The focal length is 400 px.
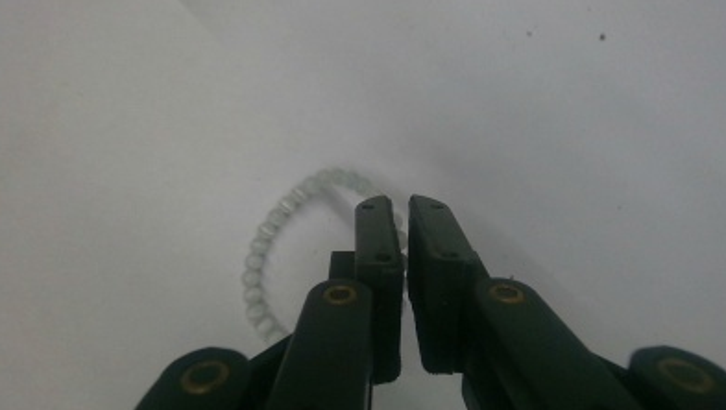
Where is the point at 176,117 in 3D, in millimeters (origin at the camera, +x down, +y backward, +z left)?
(-32, -146, 69)

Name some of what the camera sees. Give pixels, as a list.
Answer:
- bracelet (283, 235)

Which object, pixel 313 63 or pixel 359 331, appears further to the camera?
pixel 313 63

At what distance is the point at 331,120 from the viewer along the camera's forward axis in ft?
0.474

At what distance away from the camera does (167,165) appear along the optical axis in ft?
0.472

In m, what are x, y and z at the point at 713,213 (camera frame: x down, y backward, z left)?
(0.003, -0.137, -0.119)

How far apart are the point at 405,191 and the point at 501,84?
52 millimetres

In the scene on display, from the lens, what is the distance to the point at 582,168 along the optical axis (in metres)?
0.140

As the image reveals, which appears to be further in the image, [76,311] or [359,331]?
[76,311]

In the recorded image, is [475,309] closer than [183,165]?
Yes

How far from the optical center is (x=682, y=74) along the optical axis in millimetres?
144

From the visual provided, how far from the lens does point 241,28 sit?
0.150m

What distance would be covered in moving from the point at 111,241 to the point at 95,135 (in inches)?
1.58

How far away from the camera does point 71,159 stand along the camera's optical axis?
0.145 meters

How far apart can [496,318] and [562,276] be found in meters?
0.086

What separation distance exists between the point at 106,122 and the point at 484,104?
0.139 meters

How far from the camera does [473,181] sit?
14.0 centimetres

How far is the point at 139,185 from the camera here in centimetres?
14.3
